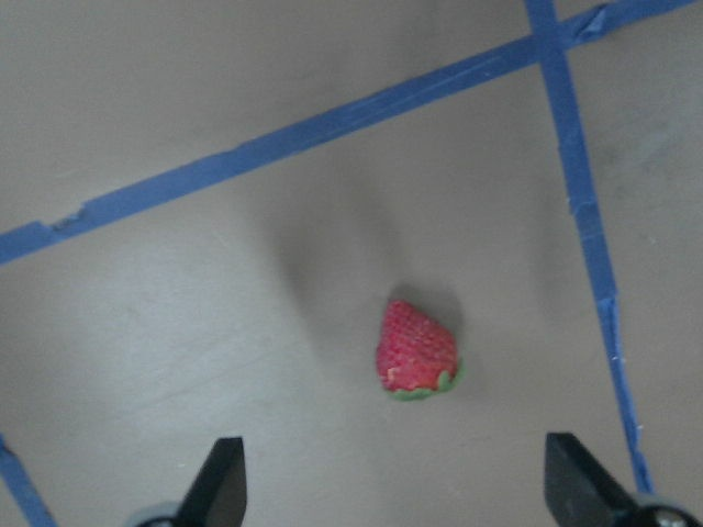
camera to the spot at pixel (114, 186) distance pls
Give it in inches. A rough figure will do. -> 7 in.
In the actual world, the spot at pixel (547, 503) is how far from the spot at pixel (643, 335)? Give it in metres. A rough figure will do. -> Looks like 0.10 m.
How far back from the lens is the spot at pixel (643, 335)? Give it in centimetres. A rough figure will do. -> Estimated at 21 cm.
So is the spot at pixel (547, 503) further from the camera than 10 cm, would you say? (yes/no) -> Yes.
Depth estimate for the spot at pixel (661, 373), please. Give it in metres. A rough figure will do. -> Estimated at 0.21 m.
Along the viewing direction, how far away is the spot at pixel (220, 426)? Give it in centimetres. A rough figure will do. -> Close to 20 cm.
